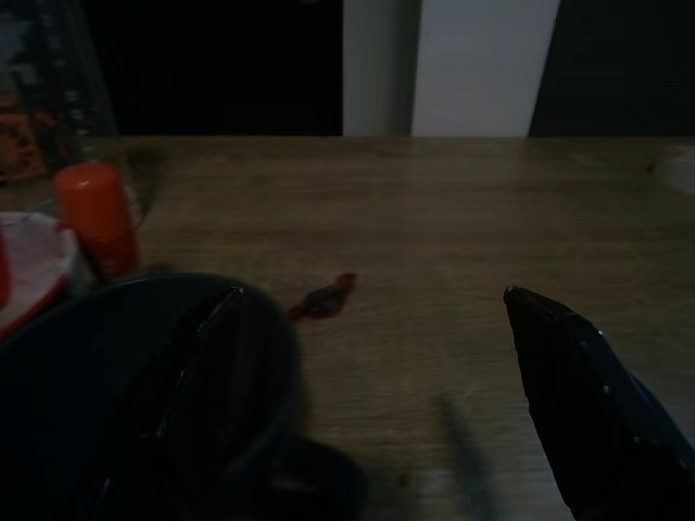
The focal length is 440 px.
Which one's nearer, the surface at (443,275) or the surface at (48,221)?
the surface at (48,221)

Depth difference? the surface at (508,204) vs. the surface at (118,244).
~14.5 centimetres

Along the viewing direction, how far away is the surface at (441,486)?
~17.1 centimetres

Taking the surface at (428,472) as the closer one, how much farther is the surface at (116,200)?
~6.7 centimetres

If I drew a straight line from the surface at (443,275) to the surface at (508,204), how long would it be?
~13.7 centimetres

